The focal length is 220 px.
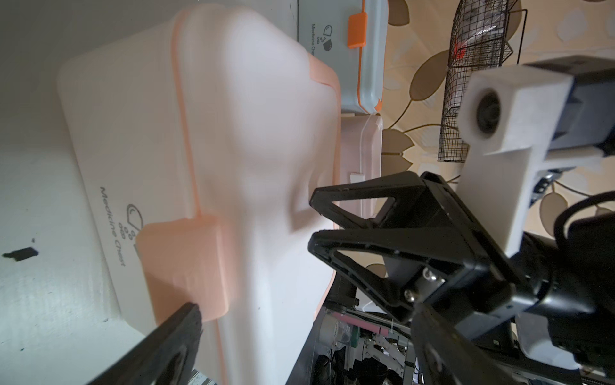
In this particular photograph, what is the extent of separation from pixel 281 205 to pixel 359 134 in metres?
0.376

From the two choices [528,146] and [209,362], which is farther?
[209,362]

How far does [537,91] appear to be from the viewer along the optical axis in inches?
3.54

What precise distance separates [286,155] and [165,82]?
2.38 inches

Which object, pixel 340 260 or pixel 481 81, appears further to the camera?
pixel 340 260

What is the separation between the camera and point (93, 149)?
0.132 m

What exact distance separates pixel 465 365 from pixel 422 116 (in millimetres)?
721

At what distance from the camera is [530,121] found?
0.304ft

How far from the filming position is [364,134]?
45.5 cm

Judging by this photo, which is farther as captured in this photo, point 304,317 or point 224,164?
point 304,317

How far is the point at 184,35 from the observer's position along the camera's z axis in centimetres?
7.6

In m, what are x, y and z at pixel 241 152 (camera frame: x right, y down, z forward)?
(-0.028, -0.015, 0.090)

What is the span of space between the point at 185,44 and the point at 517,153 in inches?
6.00

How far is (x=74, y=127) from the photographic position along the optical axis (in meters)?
0.137

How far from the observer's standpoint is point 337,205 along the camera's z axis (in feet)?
0.593

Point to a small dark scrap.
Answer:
(20,253)

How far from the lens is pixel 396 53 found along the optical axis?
0.670 metres

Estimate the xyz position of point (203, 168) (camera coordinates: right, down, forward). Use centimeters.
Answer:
(-4.3, -0.9, 9.0)
